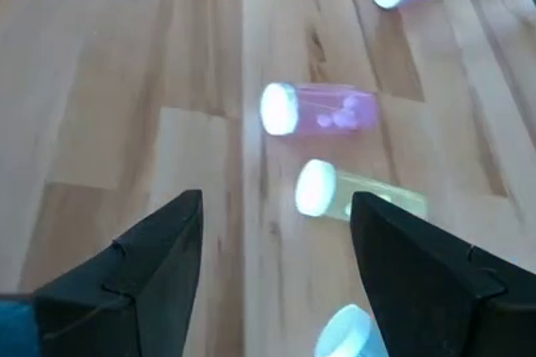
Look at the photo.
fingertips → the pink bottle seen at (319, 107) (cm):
12.1
